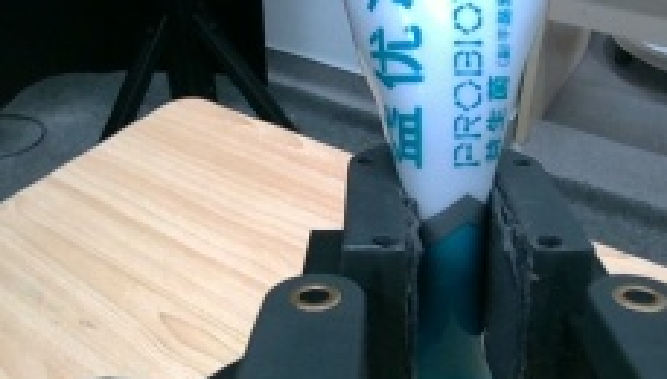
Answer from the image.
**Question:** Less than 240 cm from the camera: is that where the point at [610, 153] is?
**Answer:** Yes

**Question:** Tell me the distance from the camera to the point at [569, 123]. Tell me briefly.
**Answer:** Maybe 152.9 cm.

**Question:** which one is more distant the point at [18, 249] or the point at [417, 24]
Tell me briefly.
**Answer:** The point at [18, 249], I'd say.

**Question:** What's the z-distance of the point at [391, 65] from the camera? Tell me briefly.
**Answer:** Close to 7.9 cm.

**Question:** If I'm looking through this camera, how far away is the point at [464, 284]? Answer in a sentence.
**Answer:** It's roughly 9.1 cm from the lens.

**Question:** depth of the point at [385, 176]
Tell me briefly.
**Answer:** Roughly 9.3 cm from the viewpoint.

